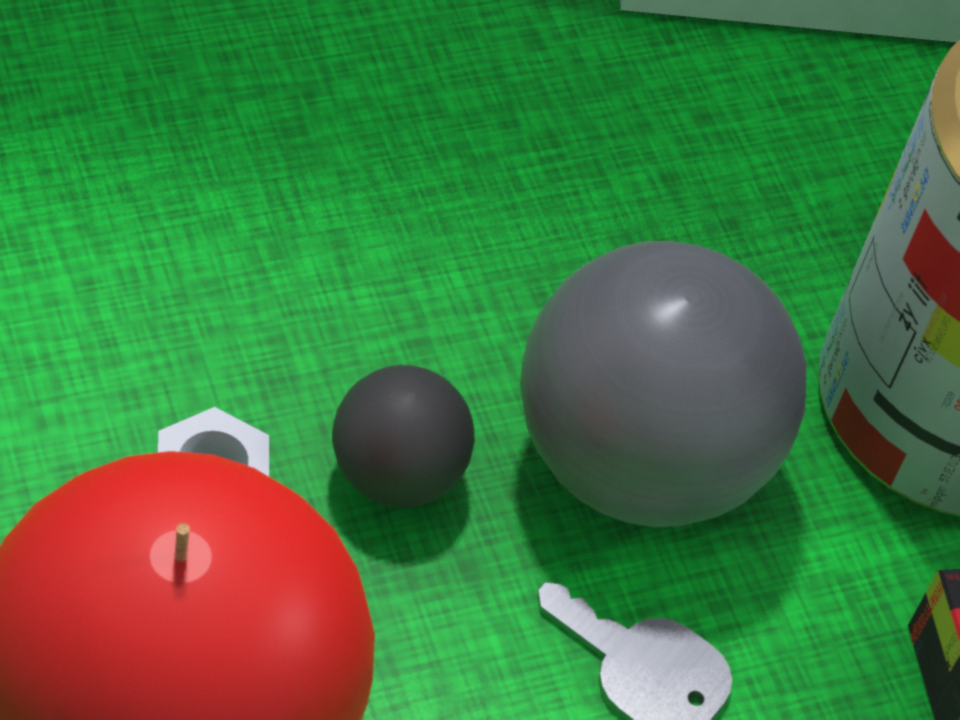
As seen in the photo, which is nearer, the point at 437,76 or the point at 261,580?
the point at 261,580

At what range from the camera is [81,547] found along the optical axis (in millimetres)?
501

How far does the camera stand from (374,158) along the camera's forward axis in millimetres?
666

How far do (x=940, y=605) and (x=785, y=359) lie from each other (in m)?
0.068

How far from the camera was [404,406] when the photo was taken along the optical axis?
0.581 m

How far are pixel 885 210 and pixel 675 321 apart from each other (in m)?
0.062

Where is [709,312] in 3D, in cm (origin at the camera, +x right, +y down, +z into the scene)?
(5.1, -1.1, 56.6)

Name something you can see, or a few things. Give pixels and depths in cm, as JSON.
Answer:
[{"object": "key", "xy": [645, 662], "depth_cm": 58.5}]

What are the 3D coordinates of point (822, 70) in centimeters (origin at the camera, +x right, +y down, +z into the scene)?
(9.5, -8.0, 70.7)

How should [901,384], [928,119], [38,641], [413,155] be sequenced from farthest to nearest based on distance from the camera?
[413,155]
[901,384]
[928,119]
[38,641]

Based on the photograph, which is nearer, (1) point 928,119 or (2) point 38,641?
(2) point 38,641

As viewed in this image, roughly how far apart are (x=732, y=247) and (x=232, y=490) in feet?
0.651

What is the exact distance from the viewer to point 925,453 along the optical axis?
606mm

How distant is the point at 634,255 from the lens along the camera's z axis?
581mm

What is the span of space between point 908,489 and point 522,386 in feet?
0.333

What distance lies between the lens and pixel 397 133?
672mm

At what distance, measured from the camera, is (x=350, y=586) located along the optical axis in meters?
0.519

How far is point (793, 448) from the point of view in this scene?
2.067ft
